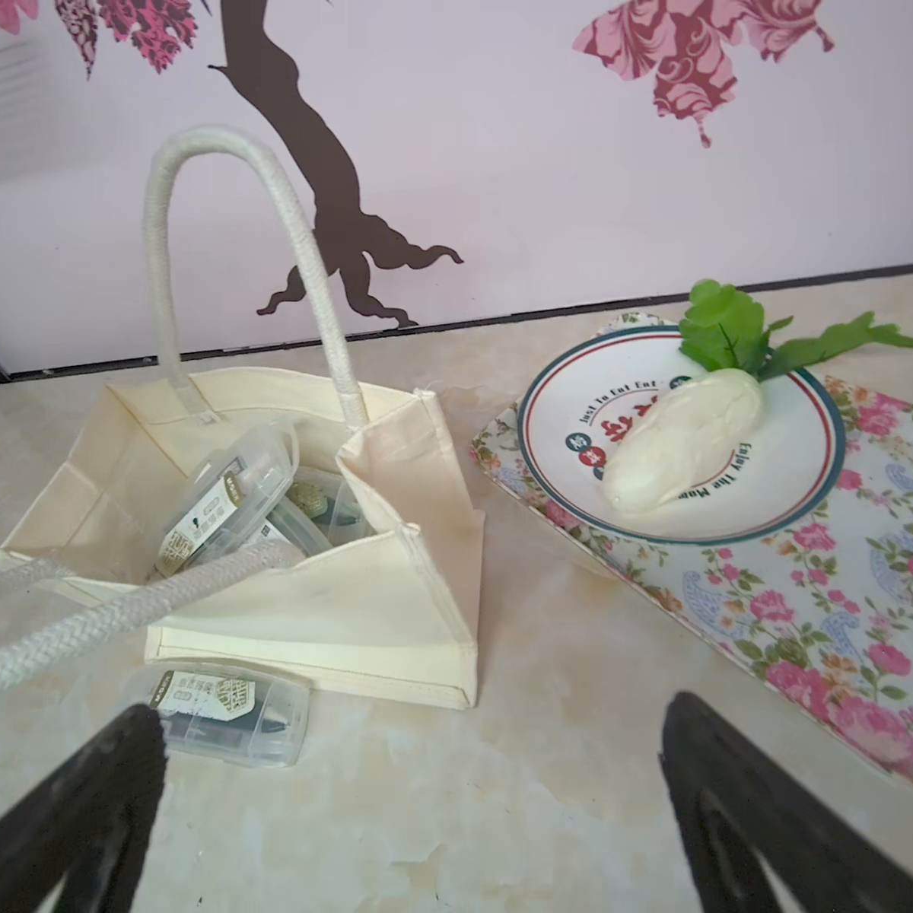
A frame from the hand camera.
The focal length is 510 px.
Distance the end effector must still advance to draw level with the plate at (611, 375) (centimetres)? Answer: 33.5 cm.
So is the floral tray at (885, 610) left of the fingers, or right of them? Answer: Right.
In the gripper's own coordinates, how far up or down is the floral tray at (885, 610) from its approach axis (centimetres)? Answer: 10.9 cm down.
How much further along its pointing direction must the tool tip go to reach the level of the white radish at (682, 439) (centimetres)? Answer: 21.9 cm.
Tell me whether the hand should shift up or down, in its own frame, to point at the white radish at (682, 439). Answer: Down.
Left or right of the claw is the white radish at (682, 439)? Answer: Right.
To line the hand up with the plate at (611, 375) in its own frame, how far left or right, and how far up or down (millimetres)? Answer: 159 mm right and 55 mm down.
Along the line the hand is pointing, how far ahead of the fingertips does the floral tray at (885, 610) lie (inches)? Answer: 5.7 in.
